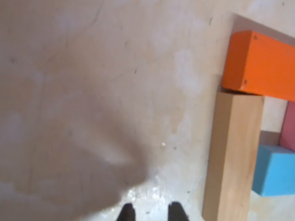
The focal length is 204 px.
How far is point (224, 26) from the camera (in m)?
0.114
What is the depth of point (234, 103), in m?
0.108
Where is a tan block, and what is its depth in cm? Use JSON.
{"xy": [232, 159], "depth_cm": 11.4}
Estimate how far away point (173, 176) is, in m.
0.115
